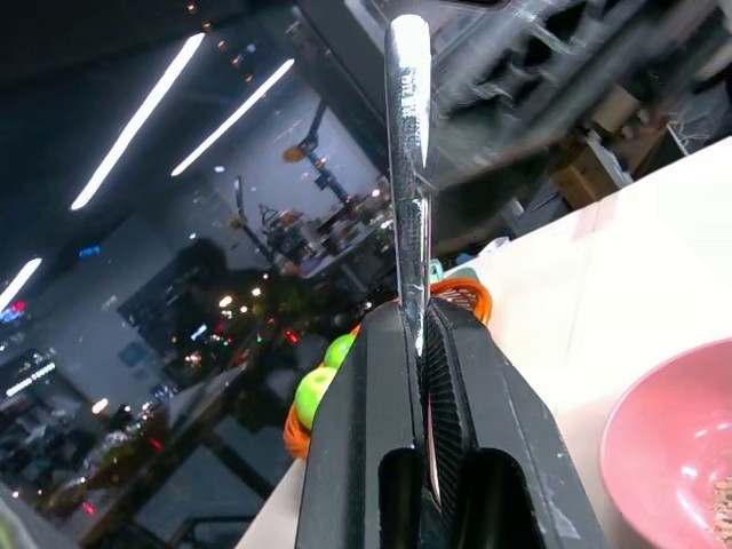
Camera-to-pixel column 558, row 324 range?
44.8 cm
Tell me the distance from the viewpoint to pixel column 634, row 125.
11.2 cm
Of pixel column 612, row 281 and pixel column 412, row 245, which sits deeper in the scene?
Pixel column 612, row 281
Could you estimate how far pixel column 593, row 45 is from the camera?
10.1 cm
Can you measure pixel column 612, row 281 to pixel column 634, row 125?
37.8 cm
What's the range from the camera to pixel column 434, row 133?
10.9 cm
